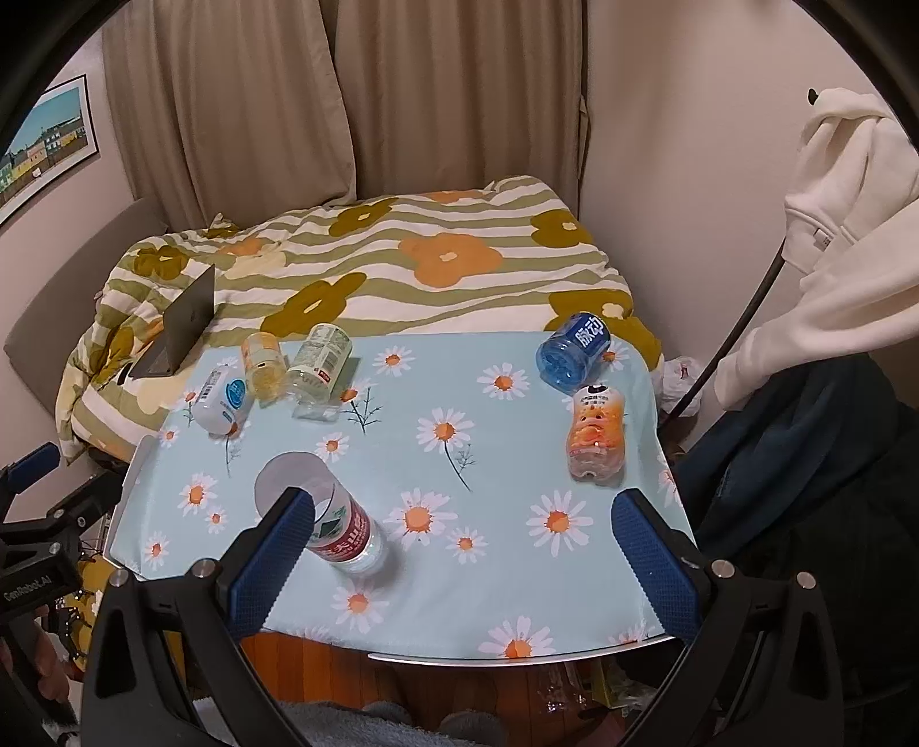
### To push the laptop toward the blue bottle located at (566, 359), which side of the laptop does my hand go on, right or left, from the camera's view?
left

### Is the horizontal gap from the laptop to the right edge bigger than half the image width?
yes

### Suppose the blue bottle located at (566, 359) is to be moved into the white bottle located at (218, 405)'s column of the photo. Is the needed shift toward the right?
no

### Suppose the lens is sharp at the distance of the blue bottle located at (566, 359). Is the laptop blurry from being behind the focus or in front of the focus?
behind the focus

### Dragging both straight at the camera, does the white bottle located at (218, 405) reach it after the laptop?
no

